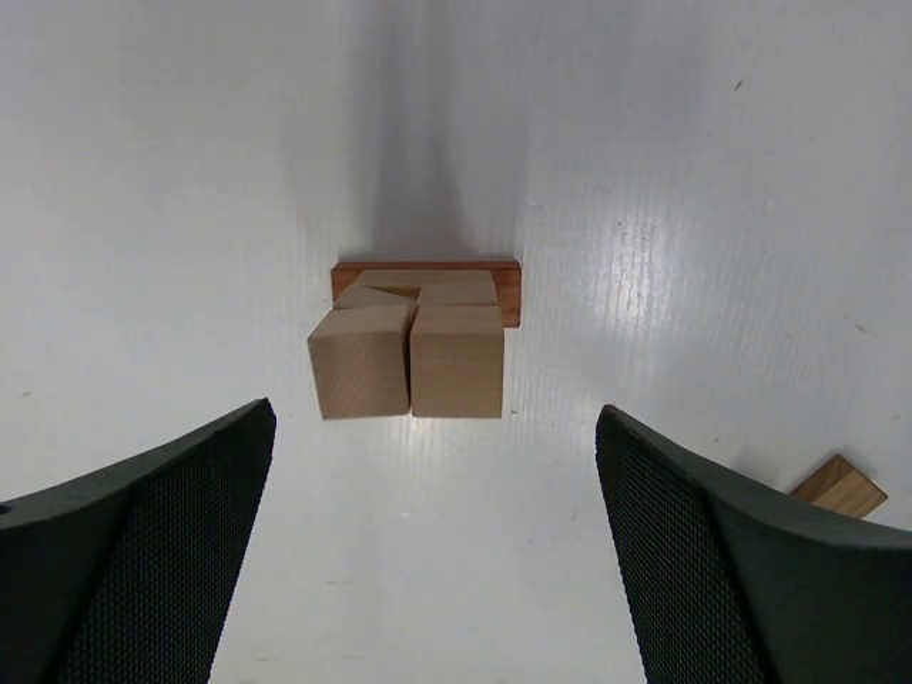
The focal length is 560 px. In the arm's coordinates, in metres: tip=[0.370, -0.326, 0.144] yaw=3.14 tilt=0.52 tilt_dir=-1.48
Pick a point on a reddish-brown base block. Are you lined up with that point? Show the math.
Reddish-brown base block: pixel (509, 294)
Spot straight below the gripper: (441, 368)
Error right in the picture ≈ 0.024 m
Error up in the picture ≈ -0.001 m
Picture right, in the arm's axes = (cos(yaw), sin(yaw)) = (cos(3.14), sin(3.14)) = (-1.000, 0.002)
Picture up, in the arm's axes = (-sin(yaw), cos(yaw)) = (-0.002, -1.000)
Move = error right × picture right + error up × picture up = 0.024 × (-1.000, 0.002) + (-0.001) × (-0.002, -1.000) = (-0.024, 0.001) m
New position = tip + move = (0.370, -0.326) + (-0.024, 0.001) = (0.346, -0.325) m
Distance to move = √((-0.024)² + 0.001²) = 0.024 m
Lined up (within 0.02 m)? 0.024 ≥ 0.02, so no
